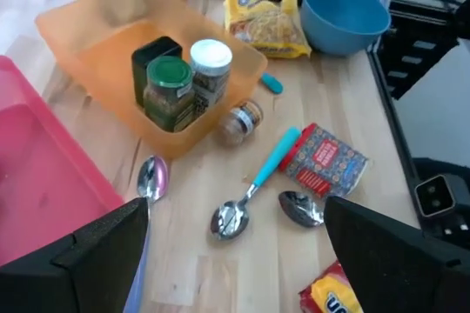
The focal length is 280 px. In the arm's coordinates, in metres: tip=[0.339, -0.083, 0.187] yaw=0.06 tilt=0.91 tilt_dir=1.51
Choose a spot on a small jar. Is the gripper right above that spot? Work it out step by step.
Small jar: at (169, 94)
Spot straight below the gripper: (191, 283)
Error right in the picture ≈ -0.035 m
Error up in the picture ≈ 0.155 m
Picture right, in the arm's axes = (cos(yaw), sin(yaw)) = (cos(0.06), sin(0.06)) = (0.998, 0.060)
Picture up, in the arm's axes = (-sin(yaw), cos(yaw)) = (-0.060, 0.998)
Move = error right × picture right + error up × picture up = -0.035 × (0.998, 0.060) + 0.155 × (-0.060, 0.998) = (-0.044, 0.153) m
New position = tip + move = (0.339, -0.083) + (-0.044, 0.153) = (0.295, 0.070) m
Length of the move = √((-0.044)² + 0.153²) = 0.159 m
Lined up (within 0.02 m)? 0.159 ≥ 0.02, so no
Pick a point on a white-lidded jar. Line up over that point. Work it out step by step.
White-lidded jar: at (210, 51)
Spot straight below the gripper: (191, 283)
Error right in the picture ≈ 0.004 m
Error up in the picture ≈ 0.212 m
Picture right, in the arm's axes = (cos(yaw), sin(yaw)) = (cos(0.06), sin(0.06)) = (0.998, 0.060)
Picture up, in the arm's axes = (-sin(yaw), cos(yaw)) = (-0.060, 0.998)
Move = error right × picture right + error up × picture up = 0.004 × (0.998, 0.060) + 0.212 × (-0.060, 0.998) = (-0.009, 0.212) m
New position = tip + move = (0.339, -0.083) + (-0.009, 0.212) = (0.330, 0.129) m
Length of the move = √((-0.009)² + 0.212²) = 0.212 m
Lined up before the move (within 0.02 m)? 0.212 ≥ 0.02, so no
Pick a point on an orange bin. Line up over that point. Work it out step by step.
Orange bin: at (93, 30)
Spot straight below the gripper: (191, 283)
Error right in the picture ≈ -0.161 m
Error up in the picture ≈ 0.345 m
Picture right, in the arm's axes = (cos(yaw), sin(yaw)) = (cos(0.06), sin(0.06)) = (0.998, 0.060)
Picture up, in the arm's axes = (-sin(yaw), cos(yaw)) = (-0.060, 0.998)
Move = error right × picture right + error up × picture up = -0.161 × (0.998, 0.060) + 0.345 × (-0.060, 0.998) = (-0.181, 0.335) m
New position = tip + move = (0.339, -0.083) + (-0.181, 0.335) = (0.158, 0.252) m
Length of the move = √((-0.181)² + 0.335²) = 0.381 m
Lined up before the move (within 0.02 m)? 0.381 ≥ 0.02, so no
